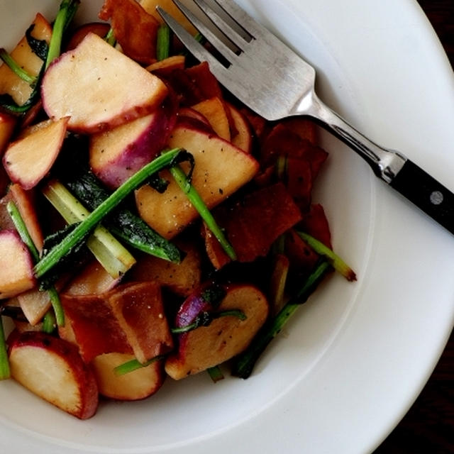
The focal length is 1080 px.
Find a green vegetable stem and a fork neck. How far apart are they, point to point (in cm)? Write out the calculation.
Green vegetable stem: at (102, 212), depth ~ 40.6 cm
Fork neck: at (352, 138), depth ~ 40.8 cm
Offset across the image ~ 9.9 cm
Depth offset = 40.8 - 40.6 = 0.2 cm
Straight-line distance = sqrt(offset across the image**2 + depth offset**2) = sqrt(9.9**2 + 0.2**2) = 9.9 cm
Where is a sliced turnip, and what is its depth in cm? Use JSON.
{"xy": [99, 88], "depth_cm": 41.1}
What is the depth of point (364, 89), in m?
0.41
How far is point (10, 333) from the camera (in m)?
0.44
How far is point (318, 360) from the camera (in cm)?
41.1
